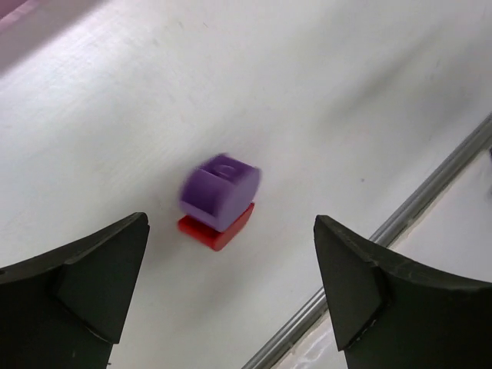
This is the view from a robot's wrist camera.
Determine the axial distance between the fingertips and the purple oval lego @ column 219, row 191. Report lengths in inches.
Estimated 2 in.
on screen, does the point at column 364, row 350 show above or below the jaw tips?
The point at column 364, row 350 appears below the jaw tips in the 2D image.
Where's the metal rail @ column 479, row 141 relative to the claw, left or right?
Going by the photo, right.
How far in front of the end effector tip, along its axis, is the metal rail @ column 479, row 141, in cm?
Still 20 cm.
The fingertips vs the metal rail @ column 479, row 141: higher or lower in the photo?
The fingertips are lower in the photo.
